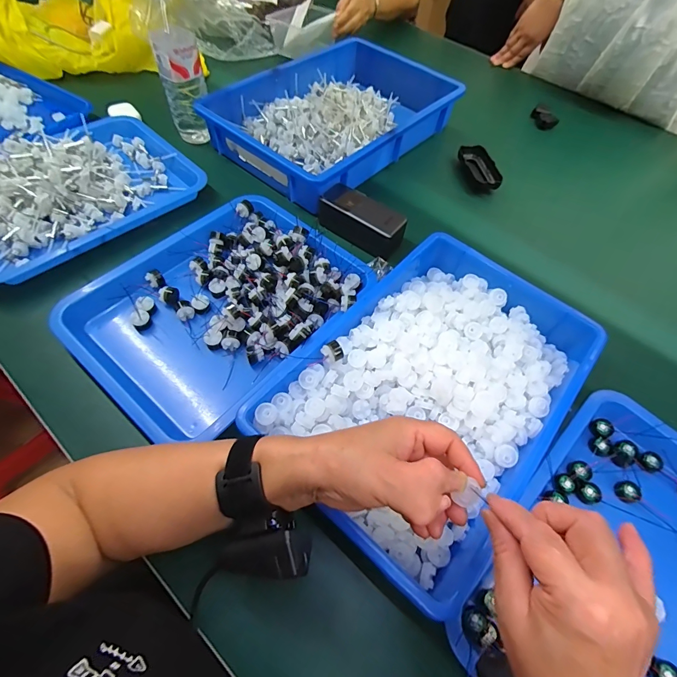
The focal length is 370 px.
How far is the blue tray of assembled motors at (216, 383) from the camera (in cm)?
46.8
